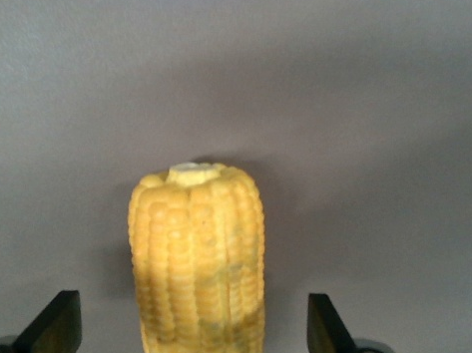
Q1. Seen from my wrist camera, is the corn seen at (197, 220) above or below my line, and how far in centimetres?
A1. up: 4.3

